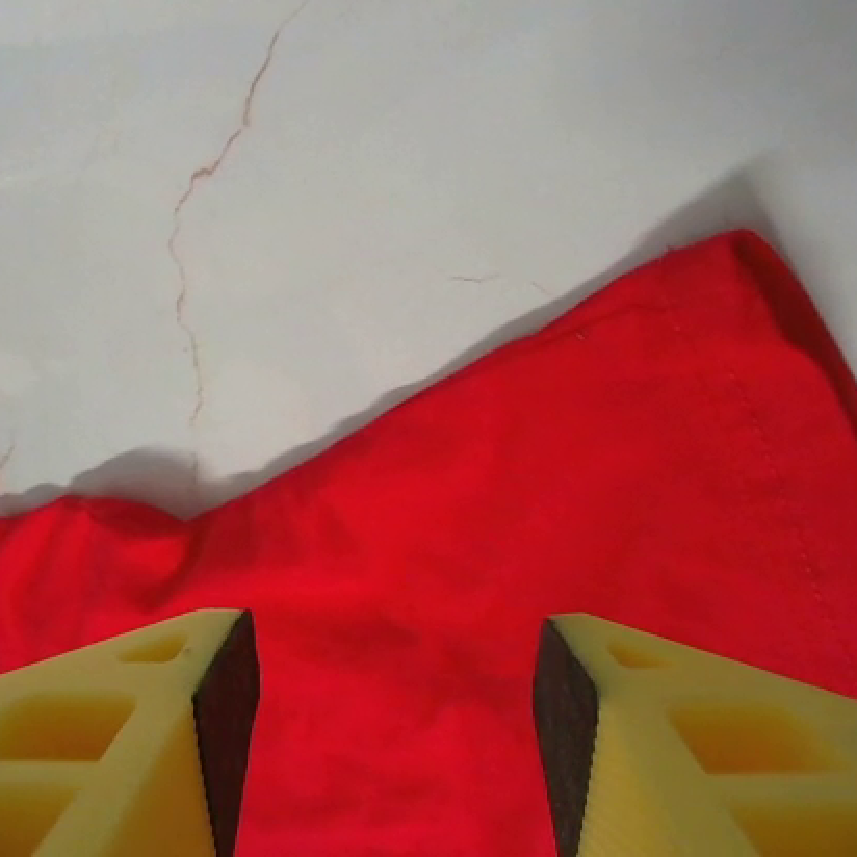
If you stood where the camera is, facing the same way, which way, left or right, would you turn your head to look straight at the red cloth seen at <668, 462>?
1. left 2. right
2
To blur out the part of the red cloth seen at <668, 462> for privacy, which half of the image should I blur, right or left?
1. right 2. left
1
